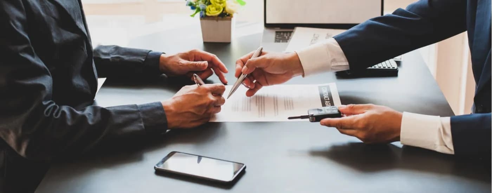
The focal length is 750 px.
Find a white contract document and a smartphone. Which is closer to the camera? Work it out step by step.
White contract document: at (276, 102), depth ≈ 145.2 cm
Smartphone: at (200, 167), depth ≈ 122.2 cm
Comparison: 122.2 < 145.2
Answer: smartphone
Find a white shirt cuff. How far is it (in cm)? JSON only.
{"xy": [323, 58], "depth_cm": 154.0}
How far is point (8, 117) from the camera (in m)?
1.224
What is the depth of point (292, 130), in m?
1.336
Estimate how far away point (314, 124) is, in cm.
135.7
